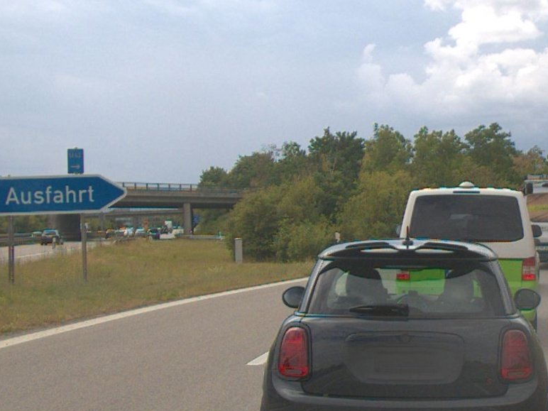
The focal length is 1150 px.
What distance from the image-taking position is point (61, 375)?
11.7 meters

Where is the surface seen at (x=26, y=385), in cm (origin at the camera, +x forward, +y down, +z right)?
(1117, 163, -233)

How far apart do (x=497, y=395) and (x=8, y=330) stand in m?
10.9

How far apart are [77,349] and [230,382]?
3.56 metres

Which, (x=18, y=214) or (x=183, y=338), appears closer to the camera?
(x=183, y=338)

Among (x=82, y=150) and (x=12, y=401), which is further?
(x=82, y=150)

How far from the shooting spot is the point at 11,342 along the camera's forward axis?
14822mm

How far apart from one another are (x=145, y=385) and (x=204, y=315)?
7920 millimetres

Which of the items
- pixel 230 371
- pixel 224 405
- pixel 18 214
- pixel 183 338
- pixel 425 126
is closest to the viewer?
pixel 224 405

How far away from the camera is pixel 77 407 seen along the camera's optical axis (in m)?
9.79

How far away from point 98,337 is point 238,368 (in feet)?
12.2

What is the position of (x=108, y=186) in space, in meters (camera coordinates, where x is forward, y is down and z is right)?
(31.07, -0.49, -4.33)

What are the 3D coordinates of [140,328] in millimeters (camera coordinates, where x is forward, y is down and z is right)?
(16800, 1685, -1905)

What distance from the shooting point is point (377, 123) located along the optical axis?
250 ft

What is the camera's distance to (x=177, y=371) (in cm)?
1210

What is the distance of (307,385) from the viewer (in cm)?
648

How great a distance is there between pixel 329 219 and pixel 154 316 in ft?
155

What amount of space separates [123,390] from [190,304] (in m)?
10.1

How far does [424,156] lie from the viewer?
74629 millimetres

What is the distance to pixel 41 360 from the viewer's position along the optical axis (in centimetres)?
1305

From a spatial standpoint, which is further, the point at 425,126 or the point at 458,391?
the point at 425,126

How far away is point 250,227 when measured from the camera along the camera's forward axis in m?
63.5

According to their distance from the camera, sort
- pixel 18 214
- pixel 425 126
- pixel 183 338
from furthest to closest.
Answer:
pixel 425 126, pixel 18 214, pixel 183 338
